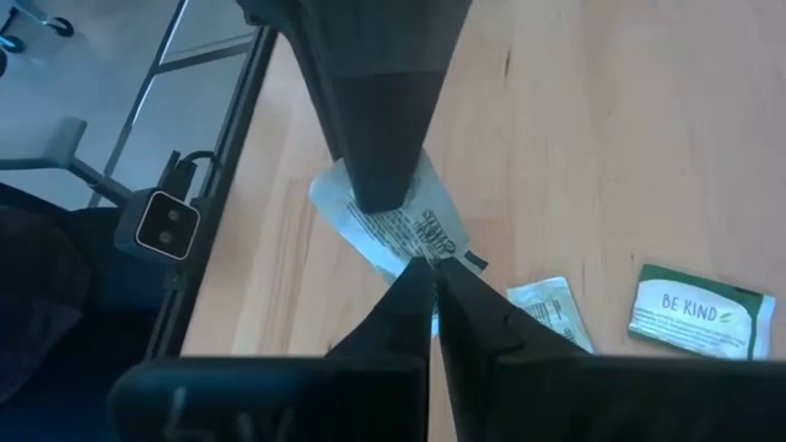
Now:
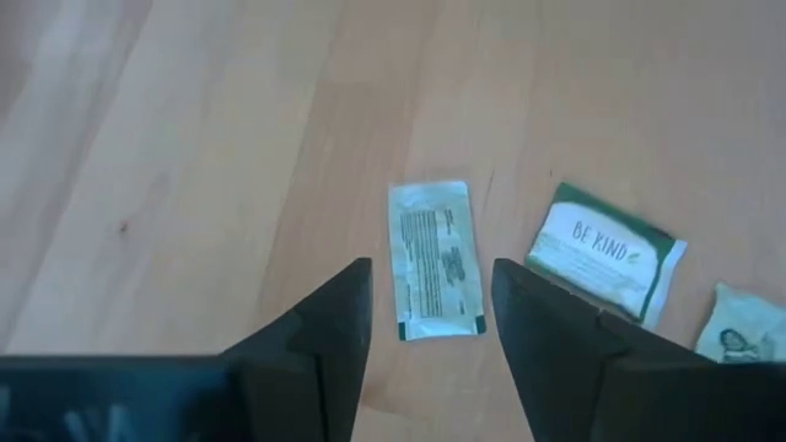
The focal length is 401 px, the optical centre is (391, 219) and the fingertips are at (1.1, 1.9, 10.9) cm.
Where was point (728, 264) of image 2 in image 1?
out of view
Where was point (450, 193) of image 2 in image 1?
[553, 287]
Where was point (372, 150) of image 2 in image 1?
[488, 264]
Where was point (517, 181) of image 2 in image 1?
[605, 268]
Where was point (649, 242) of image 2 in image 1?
[737, 302]
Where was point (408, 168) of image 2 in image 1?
[517, 273]
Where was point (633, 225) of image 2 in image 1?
[718, 290]
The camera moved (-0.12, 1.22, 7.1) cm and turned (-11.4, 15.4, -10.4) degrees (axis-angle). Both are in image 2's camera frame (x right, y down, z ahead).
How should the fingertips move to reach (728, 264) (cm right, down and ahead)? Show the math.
Match in image 1: out of view, so can't triangulate
Estimated depth: about 15.3 cm
Right of the camera: about 13.0 cm
Down from the camera: about 1.8 cm
Offset = (right, down, depth) - fingertips = (13.0, 1.8, 15.3) - (1.1, 1.9, 10.9) = (11.9, -0.1, 4.4) cm
Would closing now pinch that exact spot? no
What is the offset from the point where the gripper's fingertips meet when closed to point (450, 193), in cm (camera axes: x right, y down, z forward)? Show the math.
Match in image 1: (553, 287)
Lens distortion: small
Corrected for the turn = (553, 287) rotated by (11.4, -15.4, 10.4) degrees = (429, 221)
Shift in y = 221 - 193 = 28 px
Pixels from centre = 221 - 219 = 2 px
Depth = (focal length * move down - pixels from centre * move ahead) / shift = (401 * 1.22 - 2 * 7.1) / 28 = (489.22 - 14.2) / 28 = 475.02 / 28 = 17.0 cm
Right of the camera = (x - centre x) * depth / focal length = (450 - 391) * 17.0 / 401 = 2.5 cm
Down from the camera = (y - centre y) * depth / focal length = (193 - 219) * 17.0 / 401 = -1.1 cm
Offset = (right, down, depth) - fingertips = (2.5, -1.1, 17.0) - (1.1, 1.9, 10.9) = (1.4, -3.0, 6.1) cm
Would closing now pinch that exact spot? no
